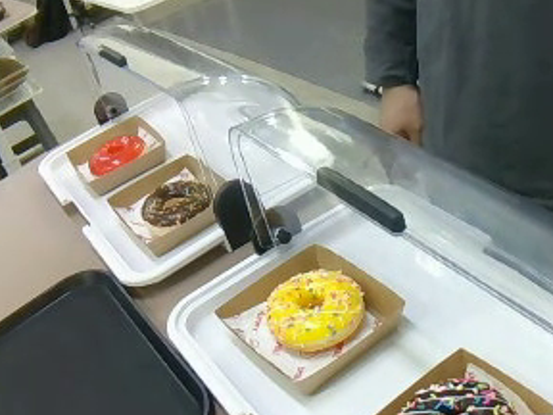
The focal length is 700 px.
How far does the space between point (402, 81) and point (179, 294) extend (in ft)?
1.313

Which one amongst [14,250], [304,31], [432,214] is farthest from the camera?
[304,31]

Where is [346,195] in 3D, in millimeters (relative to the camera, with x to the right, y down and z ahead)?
(48, -9, 478)

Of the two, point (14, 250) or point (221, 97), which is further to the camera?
point (14, 250)

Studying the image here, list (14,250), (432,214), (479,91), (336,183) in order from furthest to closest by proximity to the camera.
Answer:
(14,250)
(479,91)
(336,183)
(432,214)

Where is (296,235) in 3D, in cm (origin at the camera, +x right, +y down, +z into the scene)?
(2.1, 2.9, 73.9)

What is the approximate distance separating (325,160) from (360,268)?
6.11 inches

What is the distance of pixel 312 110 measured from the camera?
2.088 ft

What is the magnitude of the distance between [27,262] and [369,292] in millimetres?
508

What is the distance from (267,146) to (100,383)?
30.4cm

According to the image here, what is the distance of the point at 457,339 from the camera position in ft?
1.928

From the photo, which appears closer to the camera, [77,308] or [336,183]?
[336,183]

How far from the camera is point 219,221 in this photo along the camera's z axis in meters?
0.780

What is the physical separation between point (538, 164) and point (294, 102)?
0.853ft

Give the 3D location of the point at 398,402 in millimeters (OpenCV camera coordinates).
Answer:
(93, 151, 516)

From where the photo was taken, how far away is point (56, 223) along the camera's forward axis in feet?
3.170

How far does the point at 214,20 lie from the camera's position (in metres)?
4.231

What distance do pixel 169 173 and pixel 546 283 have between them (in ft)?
2.160

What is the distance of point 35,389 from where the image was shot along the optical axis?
703 mm

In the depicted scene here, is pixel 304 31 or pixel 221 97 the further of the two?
pixel 304 31

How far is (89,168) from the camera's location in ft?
3.336

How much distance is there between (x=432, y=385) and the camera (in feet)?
1.686

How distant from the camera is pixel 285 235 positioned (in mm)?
713
